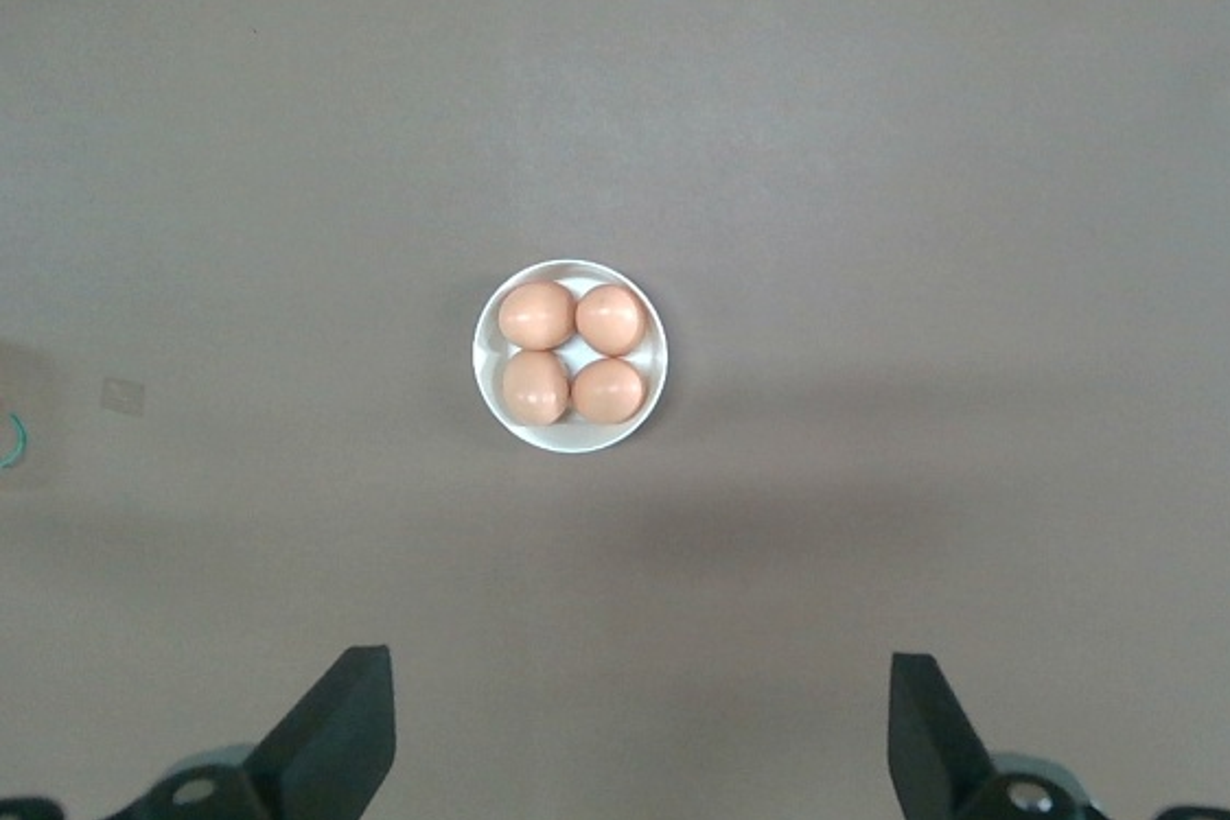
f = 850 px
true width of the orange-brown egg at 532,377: 4.1 cm
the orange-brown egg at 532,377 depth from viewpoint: 52.2 cm
